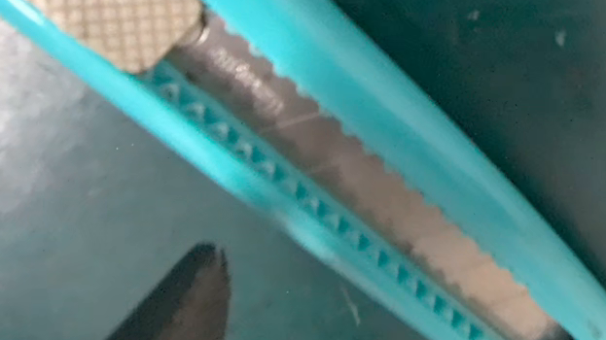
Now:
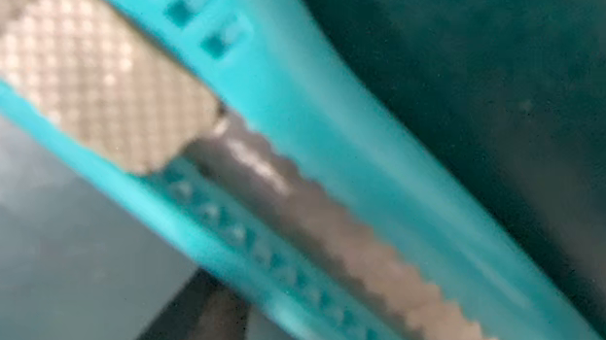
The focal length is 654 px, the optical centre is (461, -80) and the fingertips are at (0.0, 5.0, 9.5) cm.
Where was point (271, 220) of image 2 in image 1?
[250, 119]
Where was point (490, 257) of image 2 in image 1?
[447, 151]
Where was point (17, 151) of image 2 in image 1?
[18, 77]
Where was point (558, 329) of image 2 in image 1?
[511, 217]
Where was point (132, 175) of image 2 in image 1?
[127, 73]
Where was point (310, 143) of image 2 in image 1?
[282, 45]
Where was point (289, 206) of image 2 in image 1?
[266, 105]
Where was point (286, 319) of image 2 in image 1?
[266, 208]
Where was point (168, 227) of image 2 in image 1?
[160, 124]
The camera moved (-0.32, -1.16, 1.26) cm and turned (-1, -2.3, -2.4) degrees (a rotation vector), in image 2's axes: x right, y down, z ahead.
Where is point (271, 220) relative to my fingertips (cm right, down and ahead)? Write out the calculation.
In image 1: (250, 119)
Lens distortion: small
With the camera's turn undone = (250, 119) rotated by (1, 2.3, 2.4) degrees = (272, 96)
Disparity in y = 96 - 220 = -124 px
Pixels from centre = 96 - (-80) = 176 px
Depth = (focal length · move down - pixels from centre · move ahead) / disparity = (654 · (-1.16) - 176 · 1.26) / (-124) = (-758.64 - 221.76) / (-124) = -980.4 / (-124) = 7.9 cm
Right of the camera ≈ -2.3 cm
Down from the camera ≈ 3.4 cm
Offset = (right, down, depth) - fingertips = (-2.3, 3.4, 7.9) - (0.0, 5.0, 9.5) = (-2.3, -1.6, -1.6) cm
Between the fingers? no
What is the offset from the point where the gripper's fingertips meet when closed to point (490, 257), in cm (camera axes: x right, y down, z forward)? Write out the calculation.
In image 1: (447, 151)
Lens distortion: small
With the camera's turn undone = (447, 151) rotated by (1, 2.3, 2.4) degrees = (464, 138)
Disparity in y = 138 - 257 = -119 px
Pixels from centre = 138 - (-80) = 218 px
Depth = (focal length · move down - pixels from centre · move ahead) / disparity = (654 · (-1.16) - 218 · 1.26) / (-119) = (-758.64 - 274.68) / (-119) = -1033.32 / (-119) = 8.7 cm
Right of the camera ≈ 0.4 cm
Down from the camera ≈ 4.2 cm
Offset = (right, down, depth) - fingertips = (0.4, 4.2, 8.7) - (0.0, 5.0, 9.5) = (0.4, -0.8, -0.8) cm
Between the fingers? maybe
